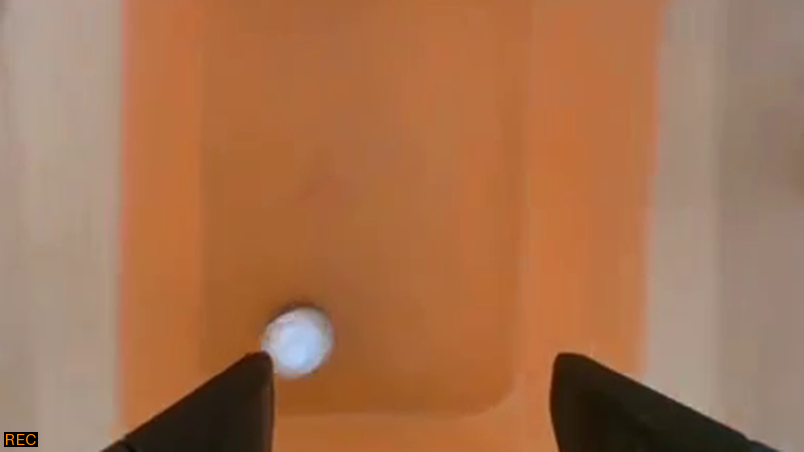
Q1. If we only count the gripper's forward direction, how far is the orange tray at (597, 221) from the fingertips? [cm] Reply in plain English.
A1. Something like 12.8 centimetres.

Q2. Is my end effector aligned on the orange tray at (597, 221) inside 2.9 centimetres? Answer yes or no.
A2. no

